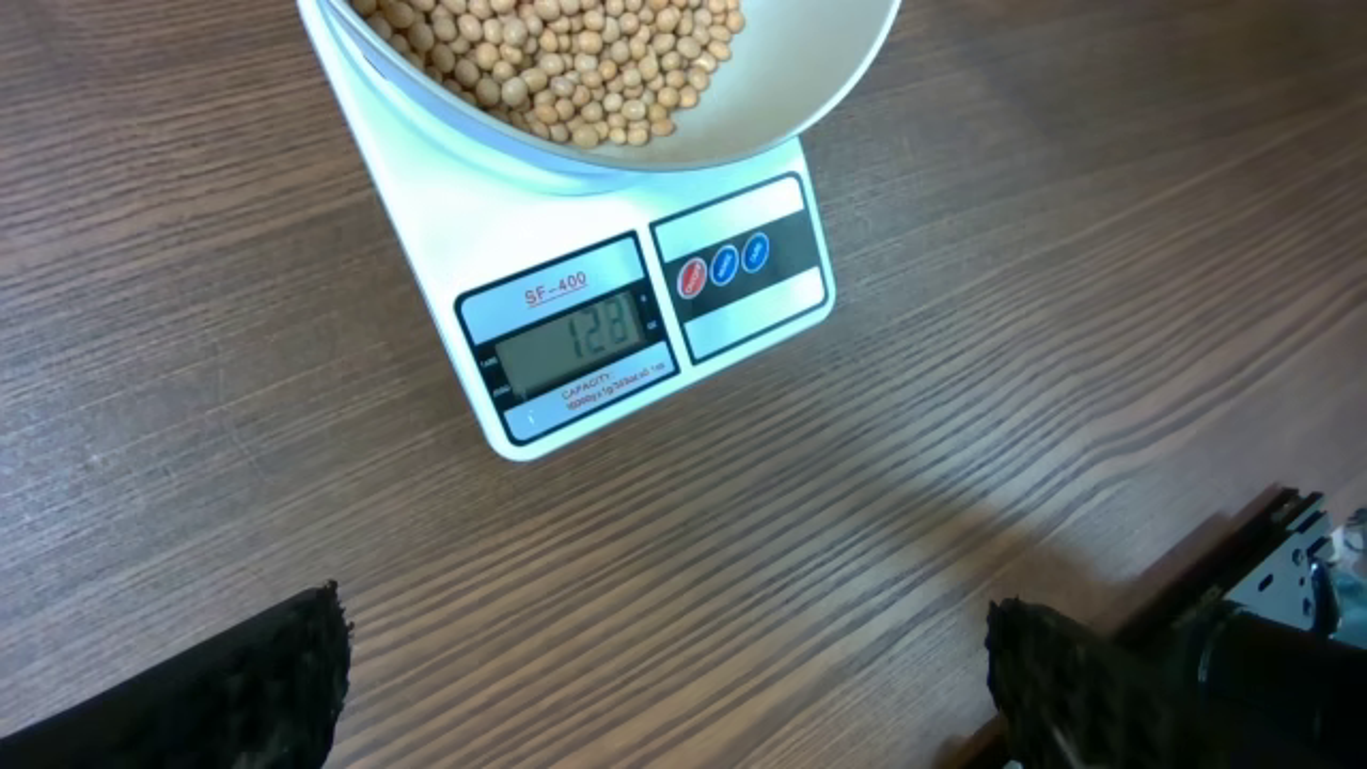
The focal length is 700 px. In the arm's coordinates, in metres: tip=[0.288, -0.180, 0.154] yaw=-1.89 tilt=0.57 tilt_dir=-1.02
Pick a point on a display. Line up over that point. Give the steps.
Display: at (558, 351)
Spot straight below the gripper: (503, 464)
Offset right in the picture ≈ 0.016 m
Offset up in the picture ≈ 0.041 m
Picture right, in the arm's axes = (cos(yaw), sin(yaw)) = (cos(-1.89), sin(-1.89)) = (-0.314, -0.949)
Picture up, in the arm's axes = (-sin(yaw), cos(yaw)) = (0.949, -0.314)
Move = offset right × picture right + offset up × picture up = 0.016 × (-0.314, -0.949) + 0.041 × (0.949, -0.314) = (0.034, -0.028) m
Target = tip + move = (0.288, -0.180) + (0.034, -0.028) = (0.322, -0.208) m
Length of the move = √(0.034² + (-0.028)²) = 0.044 m
Lined up before moving (within 0.02 m)? 0.044 ≥ 0.02, so no
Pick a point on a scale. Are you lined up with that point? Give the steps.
Scale: at (614, 280)
Spot straight below the gripper: (503, 464)
Offset right in the picture ≈ 0.035 m
Offset up in the picture ≈ 0.066 m
Picture right, in the arm's axes = (cos(yaw), sin(yaw)) = (cos(-1.89), sin(-1.89)) = (-0.314, -0.949)
Picture up, in the arm's axes = (-sin(yaw), cos(yaw)) = (0.949, -0.314)
Move = offset right × picture right + offset up × picture up = 0.035 × (-0.314, -0.949) + 0.066 × (0.949, -0.314) = (0.052, -0.054) m
Target = tip + move = (0.288, -0.180) + (0.052, -0.054) = (0.340, -0.234) m
Length of the move = √(0.052² + (-0.054)²) = 0.075 m
Lined up (within 0.02 m)? 0.075 ≥ 0.02, so no
